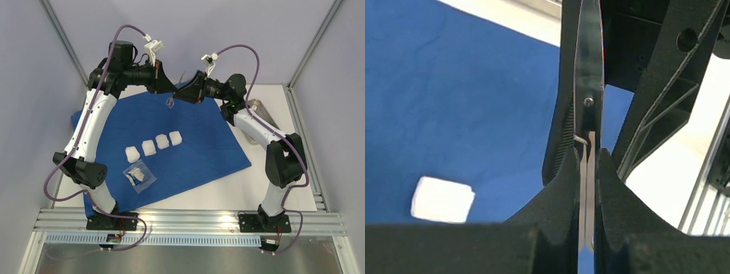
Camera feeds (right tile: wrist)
What's the camera's distance to point (585, 156)? (in millimeters)
143
How far does the camera sit from point (367, 121)? (in millimeters)
480
Is point (592, 97) nearer the camera than point (629, 35) is?
Yes.
Depth estimate for point (476, 67), please. (in millimeters)
539
Tell me how far into the scene point (437, 119) sits, measured from the camera. (in millimeters)
507
How far into the scene is point (457, 92), counting from the camera? (in millimeters)
522
